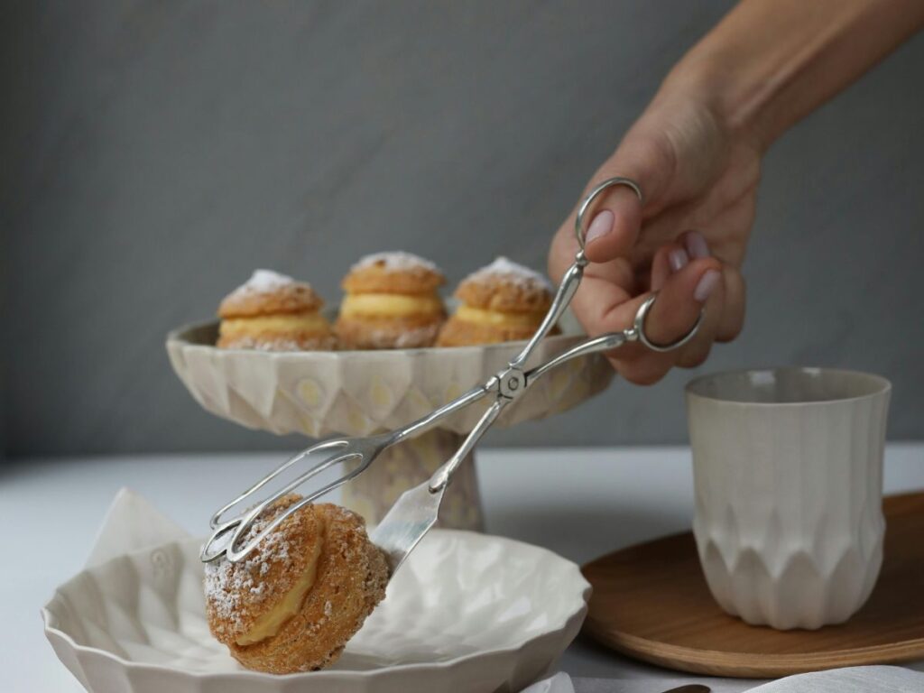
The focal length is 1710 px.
Q: How wide is the tong finger loop seen at [655, 346], so I know how far to open the claw, in metres? Answer in a sentence.
A: Side to side, the width of the tong finger loop seen at [655, 346] is about 0.027 m.
Q: narrower than 0.09 m, the cream puff pastry seen at [296, 590]? Write 1 for yes and 0 for no.
A: 1
Q: Could you tell me the width of the ceramic cup seen at [788, 492], in metres? Answer in a sentence.
A: The span of the ceramic cup seen at [788, 492] from edge to edge is 0.072 m.
Q: Order the cream puff pastry seen at [296, 590] and the tong finger loop seen at [655, 346] by distance to the camera: which is closest? Answer in a sentence.
A: Between the cream puff pastry seen at [296, 590] and the tong finger loop seen at [655, 346], the one more in the foreground is the cream puff pastry.
Q: Estimate the actual length of the silver serving tongs seen at [432, 489]. Use metres. Answer in a sentence.
A: The object referred to as the silver serving tongs seen at [432, 489] is roughly 0.195 m long.
